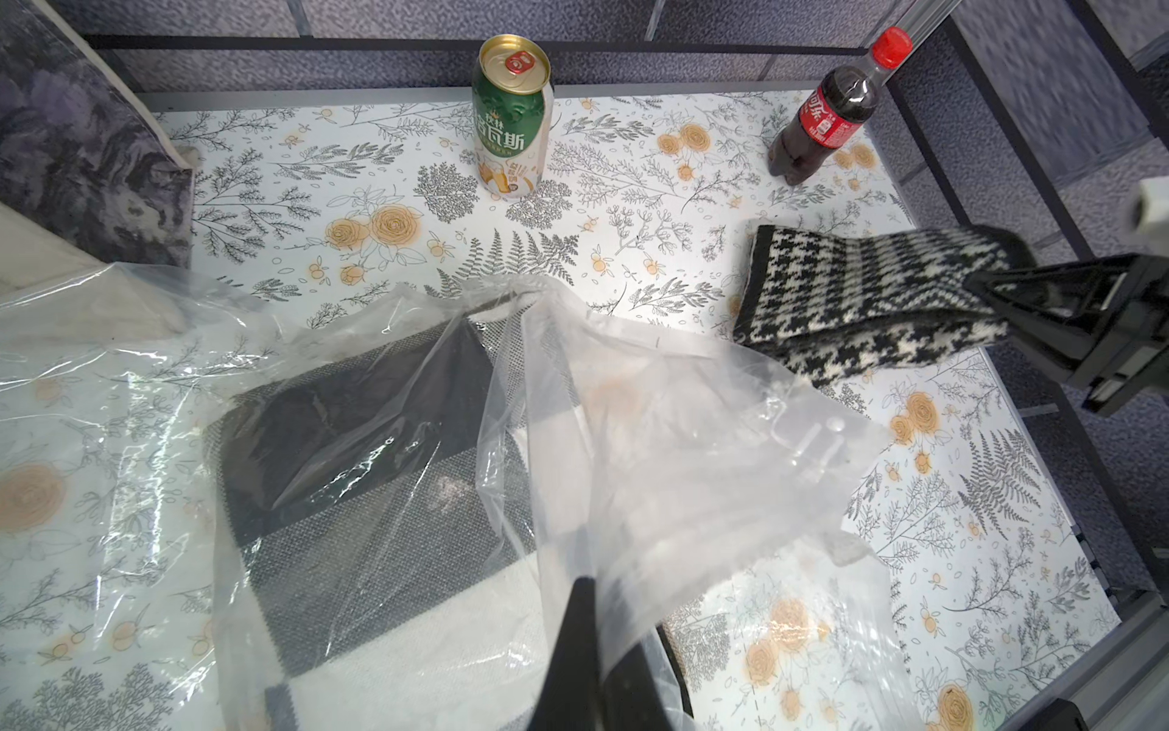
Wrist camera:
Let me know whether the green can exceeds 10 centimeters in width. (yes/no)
No
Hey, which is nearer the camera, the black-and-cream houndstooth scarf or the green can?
green can
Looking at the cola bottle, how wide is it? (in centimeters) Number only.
5.8
